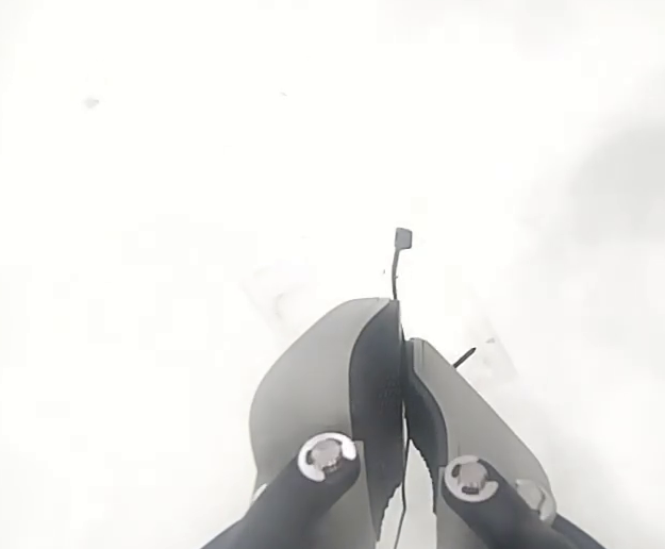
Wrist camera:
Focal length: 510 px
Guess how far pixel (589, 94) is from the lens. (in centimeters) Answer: 26.8
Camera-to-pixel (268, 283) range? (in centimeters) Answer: 27.5
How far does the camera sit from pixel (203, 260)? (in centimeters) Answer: 28.3
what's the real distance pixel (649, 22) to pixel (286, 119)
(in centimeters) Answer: 20.5
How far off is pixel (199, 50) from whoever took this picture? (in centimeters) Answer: 30.7
